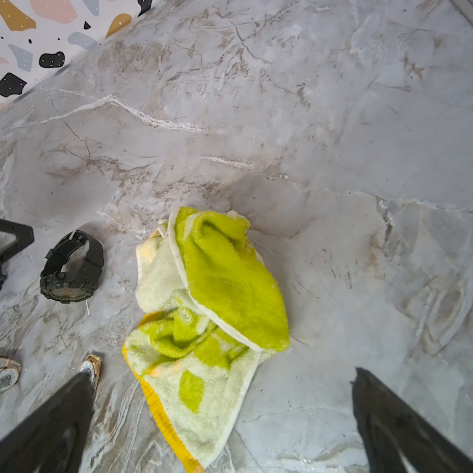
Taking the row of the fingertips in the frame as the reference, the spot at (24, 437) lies below it.
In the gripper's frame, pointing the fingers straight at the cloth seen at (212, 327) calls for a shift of 1.2 cm left and 9.2 cm down.
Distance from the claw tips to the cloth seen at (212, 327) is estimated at 15.1 cm.
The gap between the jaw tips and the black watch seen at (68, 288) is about 27.1 cm.
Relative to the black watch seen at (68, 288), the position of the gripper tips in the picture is lower.
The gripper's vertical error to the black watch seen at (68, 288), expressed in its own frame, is 9.6 cm down.
